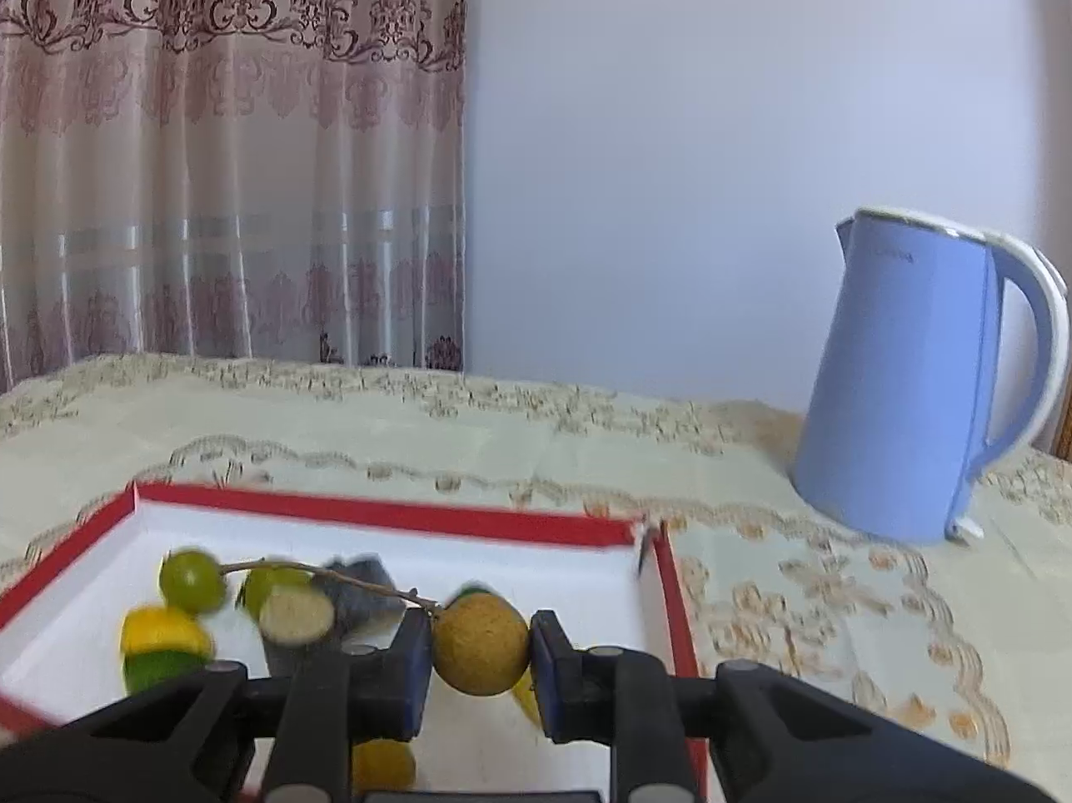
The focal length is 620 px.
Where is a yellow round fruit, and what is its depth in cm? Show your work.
Position in the image: (481, 636)
Edge pixels: (481, 592), (481, 695)
Size in the image = 695 - 592 = 103 px
Real size ≈ 2.3 cm
Distance from the camera = focal length * real size / size in the image = 620 * 2.3 / 103 = 13.8 cm
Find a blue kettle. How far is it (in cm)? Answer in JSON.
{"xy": [894, 449], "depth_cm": 36.1}
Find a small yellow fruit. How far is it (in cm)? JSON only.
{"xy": [148, 626], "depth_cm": 24.3}
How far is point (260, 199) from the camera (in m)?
0.97
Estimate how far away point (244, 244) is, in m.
0.98
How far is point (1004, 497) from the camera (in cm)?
42.9
